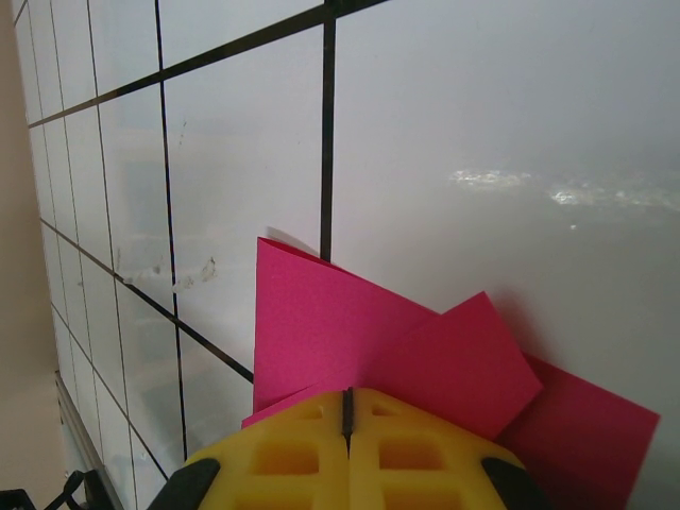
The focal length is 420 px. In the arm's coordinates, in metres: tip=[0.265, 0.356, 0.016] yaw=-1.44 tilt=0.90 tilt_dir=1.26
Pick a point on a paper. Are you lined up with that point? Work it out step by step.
Paper: pixel (329, 329)
Going straight down, the gripper lands at: (365, 407)
Error right in the image ≈ -0.009 m
Error up in the image ≈ 0.016 m
Image right, in the arm's axes = (cos(yaw), sin(yaw)) = (cos(-1.44), sin(-1.44)) = (0.130, -0.991)
Image up, in the arm's axes = (-sin(yaw), cos(yaw)) = (0.991, 0.130)
Move = error right · image right + error up · image up = -0.009 · (0.130, -0.991) + 0.016 · (0.991, 0.130) = (0.015, 0.011) m
Target = tip + move = (0.265, 0.356) + (0.015, 0.011) = (0.280, 0.367) m
Length of the move = √(0.015² + 0.011²) = 0.019 m
Lined up (within 0.02 m)? 0.019 < 0.02, so yes
